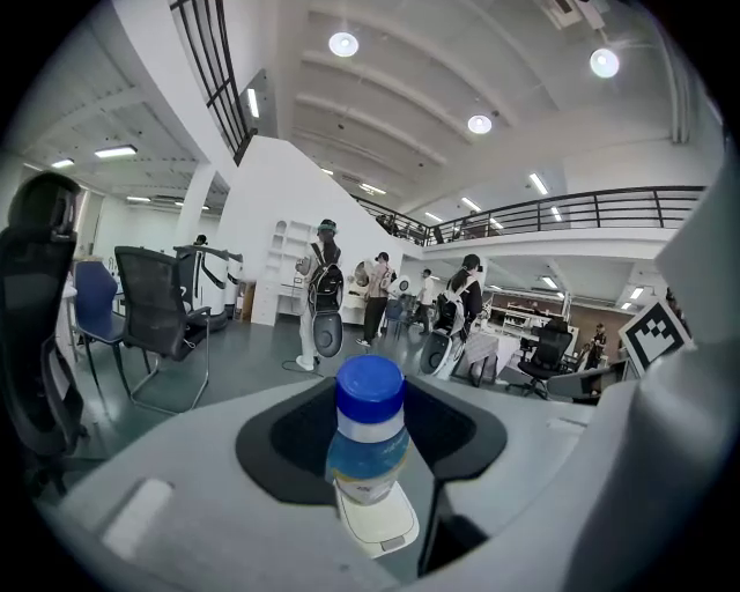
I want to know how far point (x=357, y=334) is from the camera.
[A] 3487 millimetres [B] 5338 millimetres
A

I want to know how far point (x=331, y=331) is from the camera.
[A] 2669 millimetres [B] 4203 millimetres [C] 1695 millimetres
C

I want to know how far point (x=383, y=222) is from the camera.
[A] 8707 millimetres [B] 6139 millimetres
B

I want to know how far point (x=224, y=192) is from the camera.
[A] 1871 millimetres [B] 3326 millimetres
B

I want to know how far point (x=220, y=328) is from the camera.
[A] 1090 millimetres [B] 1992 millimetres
B

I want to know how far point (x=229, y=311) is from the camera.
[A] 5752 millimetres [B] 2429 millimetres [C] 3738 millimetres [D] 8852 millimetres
B

